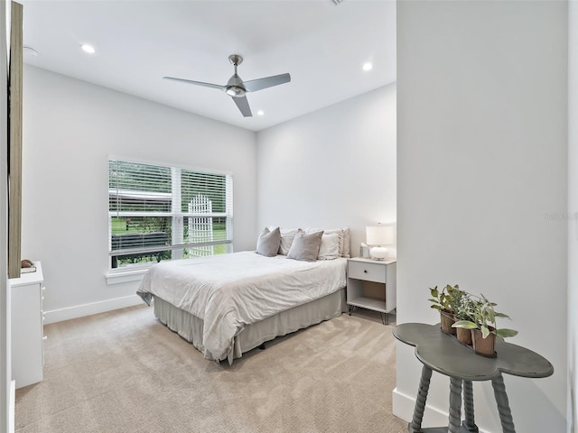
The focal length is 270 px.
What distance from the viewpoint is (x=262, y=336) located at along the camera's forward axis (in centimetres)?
257

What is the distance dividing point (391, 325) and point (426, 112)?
7.99 feet

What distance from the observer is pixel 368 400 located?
71.7 inches

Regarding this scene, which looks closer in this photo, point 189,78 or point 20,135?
point 20,135

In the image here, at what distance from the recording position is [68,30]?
2.49 m

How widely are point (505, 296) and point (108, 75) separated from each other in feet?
14.1

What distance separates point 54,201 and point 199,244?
197 cm

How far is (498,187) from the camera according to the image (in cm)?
135

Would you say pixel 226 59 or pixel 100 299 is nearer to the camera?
pixel 226 59

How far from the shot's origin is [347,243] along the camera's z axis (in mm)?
3871

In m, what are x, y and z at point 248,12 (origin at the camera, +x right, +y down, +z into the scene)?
(-0.33, -1.70, 2.26)

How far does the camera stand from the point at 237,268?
9.73 ft

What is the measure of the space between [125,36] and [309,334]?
11.3 feet

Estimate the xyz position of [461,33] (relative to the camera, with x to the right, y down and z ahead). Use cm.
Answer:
(92, -98, 146)

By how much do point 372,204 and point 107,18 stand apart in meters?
3.43

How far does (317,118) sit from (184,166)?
89.2 inches

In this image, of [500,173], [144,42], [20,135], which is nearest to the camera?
[20,135]

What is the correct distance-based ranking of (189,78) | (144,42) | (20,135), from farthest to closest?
1. (189,78)
2. (144,42)
3. (20,135)

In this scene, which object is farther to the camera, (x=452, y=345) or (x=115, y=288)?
(x=115, y=288)

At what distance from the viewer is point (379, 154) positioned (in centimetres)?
370

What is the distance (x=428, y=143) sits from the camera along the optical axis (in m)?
1.57

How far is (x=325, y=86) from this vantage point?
3582 mm

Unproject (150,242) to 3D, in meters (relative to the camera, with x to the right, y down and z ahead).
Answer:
(-2.05, 0.38, 4.03)
